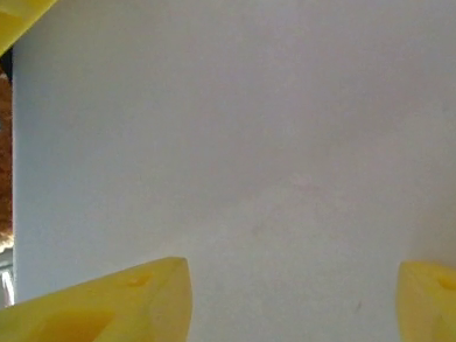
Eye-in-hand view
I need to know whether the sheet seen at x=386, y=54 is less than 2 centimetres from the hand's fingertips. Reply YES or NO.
NO
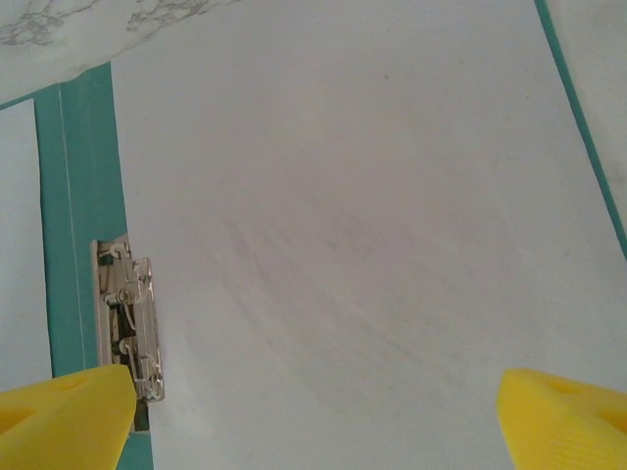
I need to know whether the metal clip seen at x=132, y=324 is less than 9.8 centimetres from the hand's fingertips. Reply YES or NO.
NO
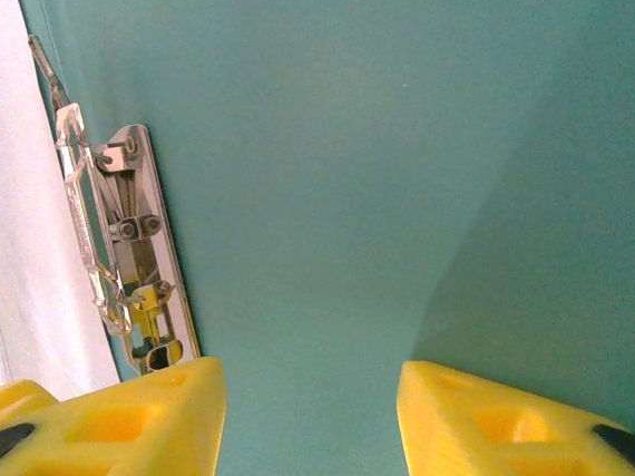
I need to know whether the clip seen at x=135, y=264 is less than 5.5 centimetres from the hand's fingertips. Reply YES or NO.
NO
